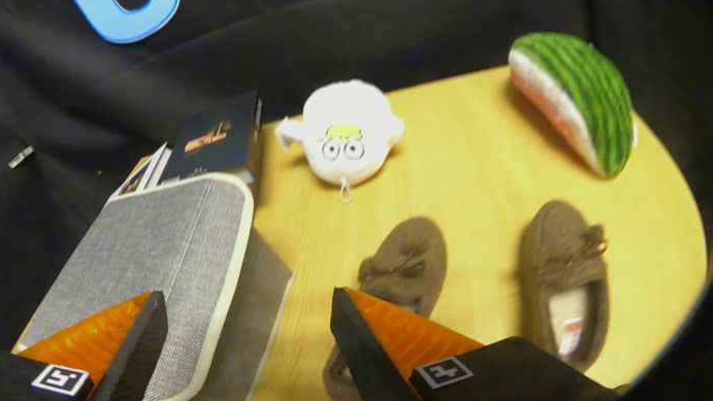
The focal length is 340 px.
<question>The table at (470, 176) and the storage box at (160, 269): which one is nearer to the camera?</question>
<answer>the storage box</answer>
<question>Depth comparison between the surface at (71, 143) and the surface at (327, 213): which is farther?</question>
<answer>the surface at (71, 143)</answer>
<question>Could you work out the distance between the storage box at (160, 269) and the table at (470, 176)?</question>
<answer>approximately 40.4 centimeters</answer>
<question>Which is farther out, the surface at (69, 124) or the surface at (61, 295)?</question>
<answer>the surface at (69, 124)</answer>
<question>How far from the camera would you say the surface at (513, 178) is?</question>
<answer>approximately 43.8 centimeters</answer>
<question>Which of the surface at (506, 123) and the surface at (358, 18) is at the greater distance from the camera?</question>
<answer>the surface at (358, 18)</answer>
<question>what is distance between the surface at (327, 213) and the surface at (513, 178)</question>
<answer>approximately 27.3 centimeters</answer>
